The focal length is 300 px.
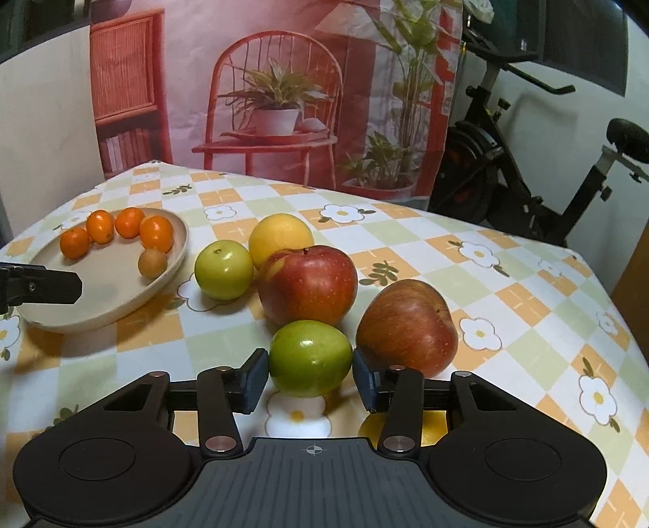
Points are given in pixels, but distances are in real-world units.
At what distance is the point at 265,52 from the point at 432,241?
28.37 inches

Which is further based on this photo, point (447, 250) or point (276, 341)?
point (447, 250)

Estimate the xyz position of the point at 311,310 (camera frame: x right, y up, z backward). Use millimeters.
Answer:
(1, -16, -183)

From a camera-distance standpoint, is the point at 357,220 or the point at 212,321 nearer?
the point at 212,321

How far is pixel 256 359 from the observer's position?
0.391ft

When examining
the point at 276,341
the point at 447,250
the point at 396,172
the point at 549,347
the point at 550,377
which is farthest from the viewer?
the point at 396,172

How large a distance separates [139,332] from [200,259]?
0.248 feet

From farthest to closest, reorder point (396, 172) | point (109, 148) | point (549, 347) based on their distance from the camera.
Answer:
point (396, 172)
point (109, 148)
point (549, 347)

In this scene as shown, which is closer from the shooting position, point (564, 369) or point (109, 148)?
point (564, 369)

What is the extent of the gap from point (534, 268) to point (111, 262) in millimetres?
495

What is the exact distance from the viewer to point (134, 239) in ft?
0.967

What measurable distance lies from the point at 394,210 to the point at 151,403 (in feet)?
1.301

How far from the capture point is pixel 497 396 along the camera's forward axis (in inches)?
2.75

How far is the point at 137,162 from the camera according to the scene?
694 mm

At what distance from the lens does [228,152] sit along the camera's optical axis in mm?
811

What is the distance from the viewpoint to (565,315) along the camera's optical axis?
242 mm

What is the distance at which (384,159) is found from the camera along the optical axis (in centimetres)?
102.9

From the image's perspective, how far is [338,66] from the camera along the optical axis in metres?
0.752

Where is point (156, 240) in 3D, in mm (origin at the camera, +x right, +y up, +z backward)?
(-145, 41, -257)

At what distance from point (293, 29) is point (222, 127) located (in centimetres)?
36.1

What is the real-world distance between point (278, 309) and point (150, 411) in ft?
0.429

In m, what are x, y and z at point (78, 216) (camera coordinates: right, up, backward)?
(-0.355, 0.103, -0.353)

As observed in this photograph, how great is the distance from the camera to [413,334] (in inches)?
5.04
